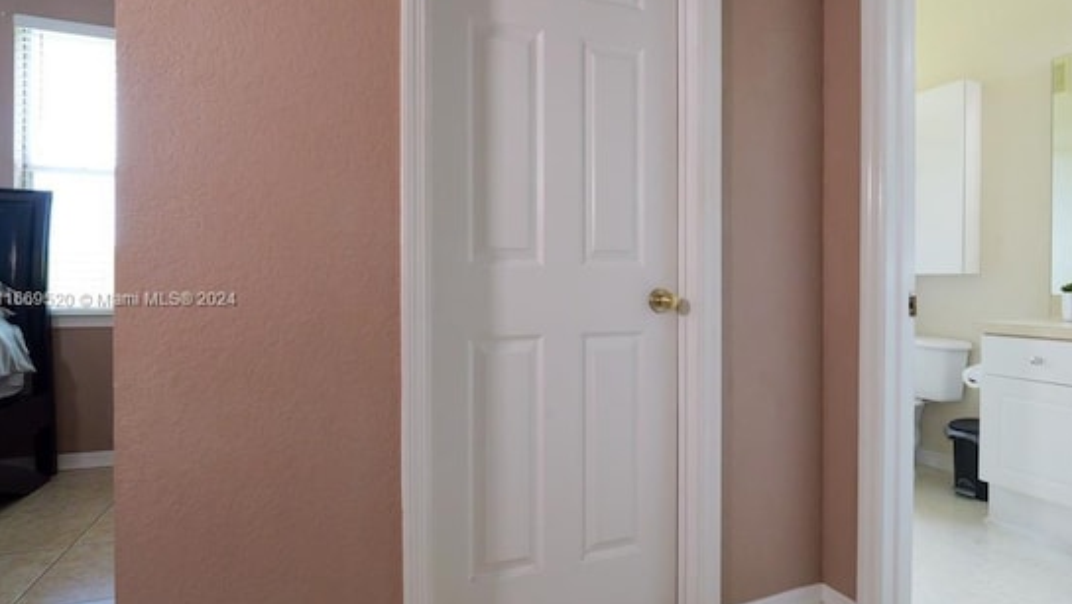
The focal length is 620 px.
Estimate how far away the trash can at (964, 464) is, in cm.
286.7
